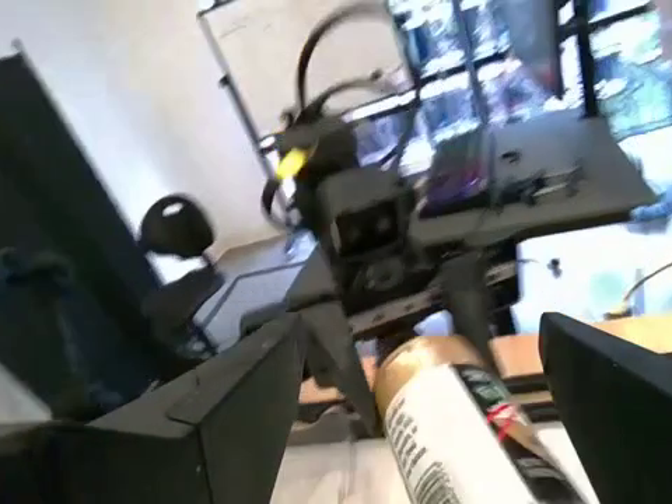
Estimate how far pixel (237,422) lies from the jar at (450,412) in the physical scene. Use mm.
121 mm
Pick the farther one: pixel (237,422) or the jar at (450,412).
The jar at (450,412)
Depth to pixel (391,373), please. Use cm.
20.8 cm
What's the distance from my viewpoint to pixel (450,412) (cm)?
17.0 cm
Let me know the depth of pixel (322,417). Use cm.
74.2 cm
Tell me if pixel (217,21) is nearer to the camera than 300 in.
Yes
